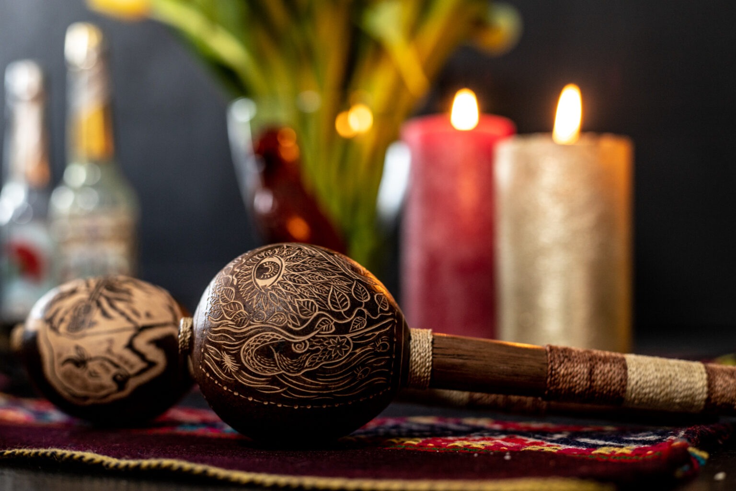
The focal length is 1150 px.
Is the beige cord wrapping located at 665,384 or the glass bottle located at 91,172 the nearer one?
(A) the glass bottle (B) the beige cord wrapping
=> B
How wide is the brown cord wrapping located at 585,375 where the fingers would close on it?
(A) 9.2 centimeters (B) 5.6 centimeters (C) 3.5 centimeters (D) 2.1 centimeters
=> D
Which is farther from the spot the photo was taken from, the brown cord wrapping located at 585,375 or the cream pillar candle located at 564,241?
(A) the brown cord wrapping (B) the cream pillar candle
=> B
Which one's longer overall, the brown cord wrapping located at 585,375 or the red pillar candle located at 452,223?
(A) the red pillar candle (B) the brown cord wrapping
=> A
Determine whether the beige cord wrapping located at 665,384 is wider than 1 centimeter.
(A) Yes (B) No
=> A
